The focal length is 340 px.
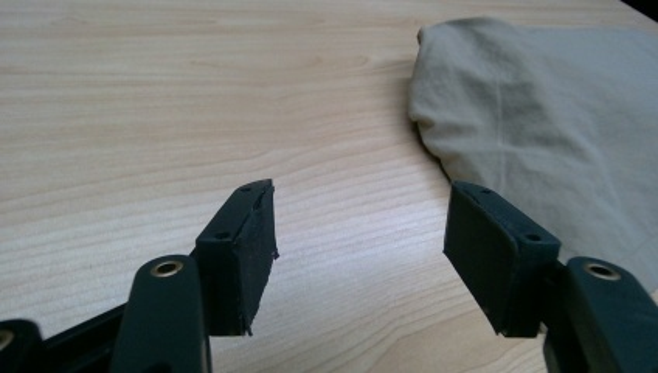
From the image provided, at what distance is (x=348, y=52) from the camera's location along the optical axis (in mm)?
289

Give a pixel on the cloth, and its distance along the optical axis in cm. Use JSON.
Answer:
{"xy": [542, 117], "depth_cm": 19.0}

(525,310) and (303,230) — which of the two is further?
(303,230)

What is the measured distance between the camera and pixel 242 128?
210 mm

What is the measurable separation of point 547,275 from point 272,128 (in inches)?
6.91

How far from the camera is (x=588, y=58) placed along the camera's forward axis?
0.24m

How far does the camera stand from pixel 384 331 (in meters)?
0.15

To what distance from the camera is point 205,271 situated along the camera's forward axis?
0.229ft

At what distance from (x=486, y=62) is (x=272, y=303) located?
19.7 cm

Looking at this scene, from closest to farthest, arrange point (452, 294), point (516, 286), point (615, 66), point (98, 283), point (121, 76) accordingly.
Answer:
point (516, 286) → point (98, 283) → point (452, 294) → point (121, 76) → point (615, 66)

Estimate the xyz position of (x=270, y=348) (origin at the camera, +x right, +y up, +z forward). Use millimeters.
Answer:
(-23, -67, 137)

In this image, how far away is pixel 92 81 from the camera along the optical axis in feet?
0.69

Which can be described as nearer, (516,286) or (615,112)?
(516,286)

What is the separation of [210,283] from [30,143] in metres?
0.17

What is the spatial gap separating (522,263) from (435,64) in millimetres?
187

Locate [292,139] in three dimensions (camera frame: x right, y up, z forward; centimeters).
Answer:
(-2.2, 3.0, 21.2)

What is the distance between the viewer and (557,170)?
0.587 ft

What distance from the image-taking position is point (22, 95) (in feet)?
0.63
